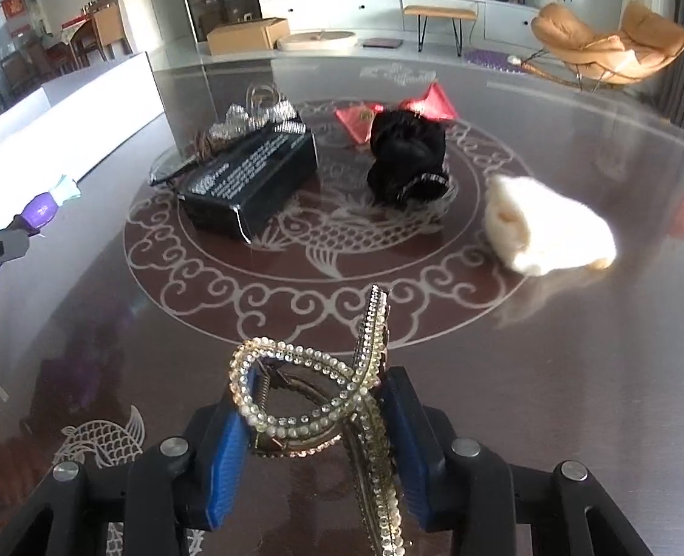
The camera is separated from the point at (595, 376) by 0.17 m.
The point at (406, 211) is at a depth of 0.27 m.
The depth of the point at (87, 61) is 3.08 m.
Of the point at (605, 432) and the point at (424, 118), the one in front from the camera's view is the point at (605, 432).
